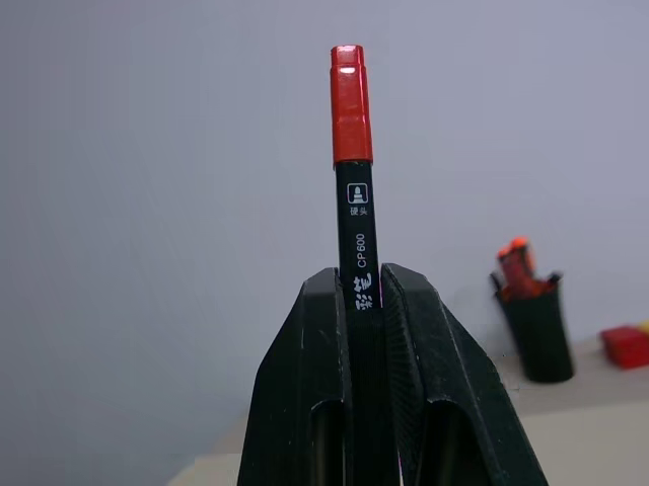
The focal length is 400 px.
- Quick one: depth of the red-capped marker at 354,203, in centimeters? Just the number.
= 10.3
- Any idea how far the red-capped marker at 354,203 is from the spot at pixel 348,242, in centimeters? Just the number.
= 1.1
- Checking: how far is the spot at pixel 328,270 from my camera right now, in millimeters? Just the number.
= 101
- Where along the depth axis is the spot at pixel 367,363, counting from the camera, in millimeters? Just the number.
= 88
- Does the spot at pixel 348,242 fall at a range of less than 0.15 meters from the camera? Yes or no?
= yes
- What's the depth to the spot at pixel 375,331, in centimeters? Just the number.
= 9.1
